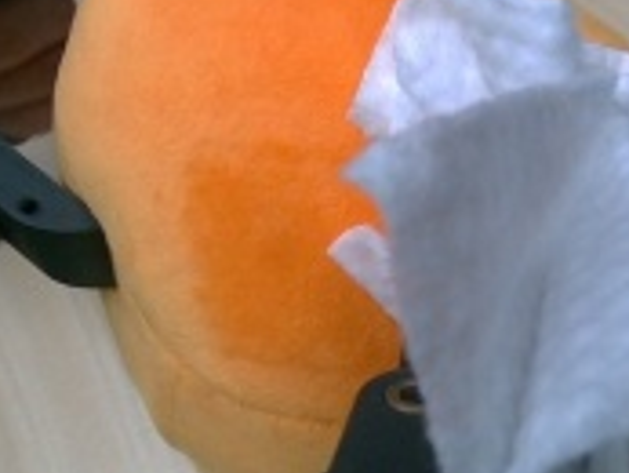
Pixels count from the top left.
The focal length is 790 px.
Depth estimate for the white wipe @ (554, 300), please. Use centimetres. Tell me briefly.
About 6.2 cm.
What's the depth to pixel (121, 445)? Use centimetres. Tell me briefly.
It's about 24.1 cm away.
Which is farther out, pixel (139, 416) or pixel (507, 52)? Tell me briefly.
The more distant is pixel (139, 416).
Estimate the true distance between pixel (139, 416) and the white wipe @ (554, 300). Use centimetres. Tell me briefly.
It comes to 20.1 cm.
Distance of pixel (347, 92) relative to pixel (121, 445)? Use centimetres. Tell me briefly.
Just about 16.1 cm.
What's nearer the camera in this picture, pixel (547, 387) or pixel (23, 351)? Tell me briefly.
Pixel (547, 387) is the nearer one.
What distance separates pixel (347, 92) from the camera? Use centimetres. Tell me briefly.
Close to 11.4 cm.
